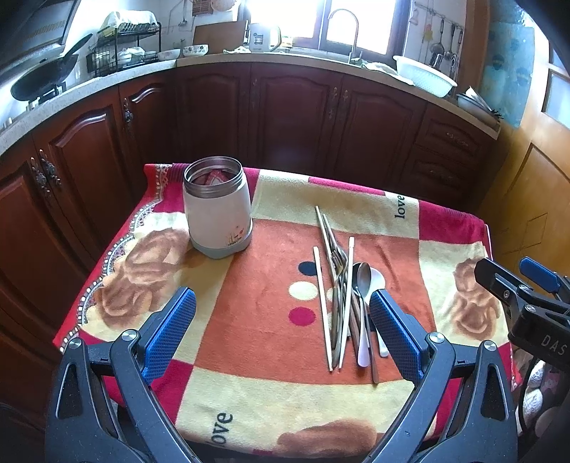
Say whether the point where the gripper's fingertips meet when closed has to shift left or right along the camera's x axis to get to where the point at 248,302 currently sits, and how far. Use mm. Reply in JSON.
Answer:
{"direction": "left", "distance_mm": 45}

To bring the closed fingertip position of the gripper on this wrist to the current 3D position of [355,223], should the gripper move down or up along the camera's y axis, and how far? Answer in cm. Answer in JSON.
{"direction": "up", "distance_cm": 5.4}

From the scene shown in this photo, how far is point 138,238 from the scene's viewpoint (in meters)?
0.34

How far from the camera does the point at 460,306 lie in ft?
0.95

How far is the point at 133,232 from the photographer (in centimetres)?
35.0

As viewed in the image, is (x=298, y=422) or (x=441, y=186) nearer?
(x=298, y=422)

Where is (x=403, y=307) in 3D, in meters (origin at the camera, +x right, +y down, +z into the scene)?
(0.191, 0.116, 0.293)

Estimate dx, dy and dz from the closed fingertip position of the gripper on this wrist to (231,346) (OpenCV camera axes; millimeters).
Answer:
(-62, 103, 109)

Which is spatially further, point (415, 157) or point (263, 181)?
point (415, 157)

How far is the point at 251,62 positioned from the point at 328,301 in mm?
969

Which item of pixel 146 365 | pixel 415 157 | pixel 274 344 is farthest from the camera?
pixel 415 157

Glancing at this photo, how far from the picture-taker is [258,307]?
28.1cm

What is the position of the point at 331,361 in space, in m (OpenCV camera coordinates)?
(0.062, 0.158, 0.235)

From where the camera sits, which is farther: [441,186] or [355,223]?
[441,186]

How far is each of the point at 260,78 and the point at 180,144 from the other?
0.58 meters

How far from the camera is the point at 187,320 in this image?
10.5 centimetres

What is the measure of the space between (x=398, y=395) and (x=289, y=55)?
1078 mm

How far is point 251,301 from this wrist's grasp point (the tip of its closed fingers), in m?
0.17

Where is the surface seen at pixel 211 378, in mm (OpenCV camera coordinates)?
(-82, 169, 207)

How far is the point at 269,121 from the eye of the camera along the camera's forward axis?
3.106 feet

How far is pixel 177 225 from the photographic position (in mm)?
367

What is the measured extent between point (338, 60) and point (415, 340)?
59.97 inches

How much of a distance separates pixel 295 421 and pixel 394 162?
1111 mm

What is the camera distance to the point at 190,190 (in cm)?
25.8

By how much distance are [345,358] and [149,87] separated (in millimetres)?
1114

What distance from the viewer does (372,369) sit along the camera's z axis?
226 mm

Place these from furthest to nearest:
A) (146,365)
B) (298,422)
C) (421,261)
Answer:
1. (421,261)
2. (298,422)
3. (146,365)
